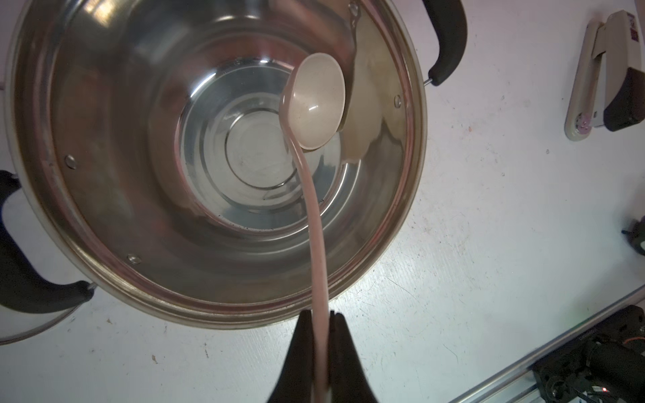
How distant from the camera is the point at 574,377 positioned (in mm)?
325

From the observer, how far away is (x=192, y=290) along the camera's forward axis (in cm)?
16.5

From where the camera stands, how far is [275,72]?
25.7 centimetres

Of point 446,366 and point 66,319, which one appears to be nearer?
point 66,319

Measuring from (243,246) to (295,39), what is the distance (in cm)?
20.4

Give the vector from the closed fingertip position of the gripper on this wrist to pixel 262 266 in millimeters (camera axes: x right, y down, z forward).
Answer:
(-57, 9, 116)

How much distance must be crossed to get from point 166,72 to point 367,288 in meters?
0.31

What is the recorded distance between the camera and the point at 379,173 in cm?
21.4

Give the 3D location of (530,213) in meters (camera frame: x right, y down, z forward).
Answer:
(0.297, 0.020, 0.324)

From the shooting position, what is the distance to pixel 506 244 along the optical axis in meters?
0.32

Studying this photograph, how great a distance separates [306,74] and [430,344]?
0.36 meters

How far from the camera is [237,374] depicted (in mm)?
277

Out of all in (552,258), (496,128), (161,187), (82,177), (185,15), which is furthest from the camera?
(552,258)

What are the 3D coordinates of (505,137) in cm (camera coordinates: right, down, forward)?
(25.3, -8.0, 31.4)

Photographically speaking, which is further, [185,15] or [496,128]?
[496,128]

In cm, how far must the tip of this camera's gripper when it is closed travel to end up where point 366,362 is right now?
26.5

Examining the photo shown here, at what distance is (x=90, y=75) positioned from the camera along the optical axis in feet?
0.52

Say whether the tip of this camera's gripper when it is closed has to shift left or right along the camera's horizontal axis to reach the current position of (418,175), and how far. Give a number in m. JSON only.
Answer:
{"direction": "right", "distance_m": 0.072}

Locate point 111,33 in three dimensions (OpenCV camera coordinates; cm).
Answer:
(-15.1, -10.9, 15.9)

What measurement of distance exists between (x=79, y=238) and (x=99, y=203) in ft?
0.09

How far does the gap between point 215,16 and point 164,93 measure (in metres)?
0.08

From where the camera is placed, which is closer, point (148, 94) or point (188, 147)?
point (148, 94)

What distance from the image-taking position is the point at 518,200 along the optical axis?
321 millimetres

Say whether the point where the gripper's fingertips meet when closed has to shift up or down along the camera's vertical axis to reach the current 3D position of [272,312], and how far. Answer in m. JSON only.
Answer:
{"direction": "down", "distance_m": 0.025}

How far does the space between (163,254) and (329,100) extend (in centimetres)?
20.6

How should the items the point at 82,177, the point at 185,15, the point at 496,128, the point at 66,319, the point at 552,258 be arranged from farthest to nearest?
1. the point at 552,258
2. the point at 496,128
3. the point at 66,319
4. the point at 185,15
5. the point at 82,177

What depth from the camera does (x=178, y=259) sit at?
18.5cm
